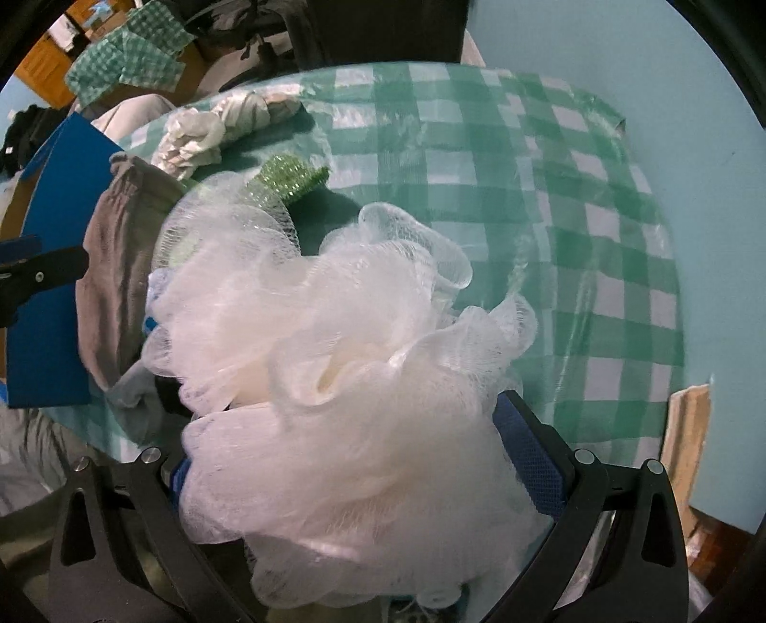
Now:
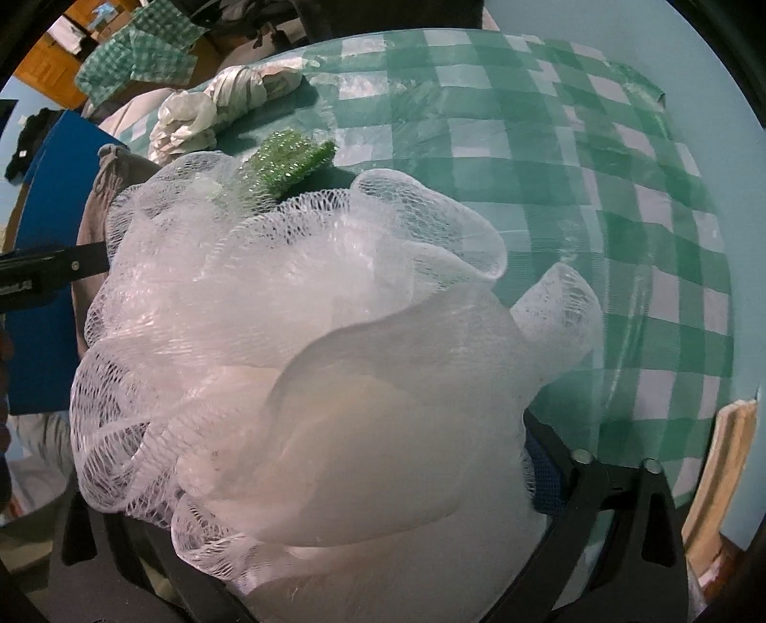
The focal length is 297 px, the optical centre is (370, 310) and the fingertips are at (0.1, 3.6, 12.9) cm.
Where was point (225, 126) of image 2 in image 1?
[229, 144]
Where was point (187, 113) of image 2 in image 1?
[197, 130]
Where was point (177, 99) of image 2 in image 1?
[187, 116]
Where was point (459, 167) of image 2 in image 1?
[433, 192]
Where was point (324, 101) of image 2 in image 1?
[320, 129]
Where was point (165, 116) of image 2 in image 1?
[175, 130]
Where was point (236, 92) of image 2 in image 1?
[243, 115]
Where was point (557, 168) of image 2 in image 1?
[516, 193]
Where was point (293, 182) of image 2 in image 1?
[294, 200]
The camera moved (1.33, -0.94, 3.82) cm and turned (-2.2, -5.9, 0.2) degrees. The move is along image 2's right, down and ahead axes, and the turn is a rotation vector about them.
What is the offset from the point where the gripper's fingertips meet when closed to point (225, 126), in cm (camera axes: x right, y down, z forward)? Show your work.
Match in image 1: (229, 144)
Lens distortion: too large to triangulate
Estimated depth ≈ 19.3 cm
Right of the camera ≈ -12.3 cm
Down from the camera ≈ -15.6 cm
Offset = (right, down, depth) − fingertips = (-12.3, -15.6, 19.3) − (0.1, 3.6, 12.9) = (-12.4, -19.2, 6.4) cm
If I closed now, would that point be between the fingertips? no
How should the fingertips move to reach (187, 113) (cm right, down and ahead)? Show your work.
Match in image 1: (197, 130)
Lens distortion: too large to triangulate
Estimated depth ≈ 16.4 cm
Right of the camera ≈ -14.7 cm
Down from the camera ≈ -15.8 cm
Offset = (right, down, depth) − fingertips = (-14.7, -15.8, 16.4) − (0.1, 3.6, 12.9) = (-14.8, -19.4, 3.5) cm
If I closed now, would that point be between the fingertips? no
